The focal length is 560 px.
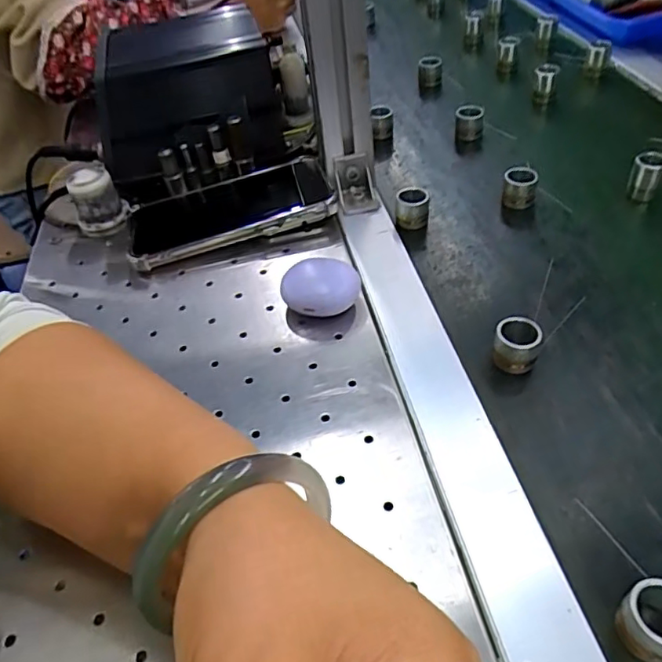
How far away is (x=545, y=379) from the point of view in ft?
1.073

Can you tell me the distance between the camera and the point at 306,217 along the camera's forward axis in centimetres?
43.9

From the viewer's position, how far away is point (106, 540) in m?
0.221

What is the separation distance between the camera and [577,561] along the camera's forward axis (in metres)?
0.255

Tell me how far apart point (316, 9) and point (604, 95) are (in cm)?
34.0

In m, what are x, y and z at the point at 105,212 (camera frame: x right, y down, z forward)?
(-0.192, -0.100, 0.479)

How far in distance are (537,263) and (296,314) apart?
172mm

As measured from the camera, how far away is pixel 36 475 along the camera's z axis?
237 mm

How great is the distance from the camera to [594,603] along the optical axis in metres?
0.242

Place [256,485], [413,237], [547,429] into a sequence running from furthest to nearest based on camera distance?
[413,237]
[547,429]
[256,485]

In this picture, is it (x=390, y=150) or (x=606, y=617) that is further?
(x=390, y=150)

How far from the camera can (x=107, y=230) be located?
48.4cm

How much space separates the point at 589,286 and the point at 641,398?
8.7cm

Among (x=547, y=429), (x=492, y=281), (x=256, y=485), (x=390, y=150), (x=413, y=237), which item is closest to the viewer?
(x=256, y=485)

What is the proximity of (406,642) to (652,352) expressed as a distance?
0.881 ft

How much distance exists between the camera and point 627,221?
0.426 meters

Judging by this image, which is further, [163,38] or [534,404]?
[163,38]

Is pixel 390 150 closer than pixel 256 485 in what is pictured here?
No

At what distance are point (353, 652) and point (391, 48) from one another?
684 mm

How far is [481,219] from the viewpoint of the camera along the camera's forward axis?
0.437 m

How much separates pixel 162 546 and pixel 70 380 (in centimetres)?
9.7

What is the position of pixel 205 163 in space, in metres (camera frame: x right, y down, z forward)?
(-0.109, -0.146, 0.493)

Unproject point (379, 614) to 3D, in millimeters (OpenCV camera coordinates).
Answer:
(12, 71, 141)
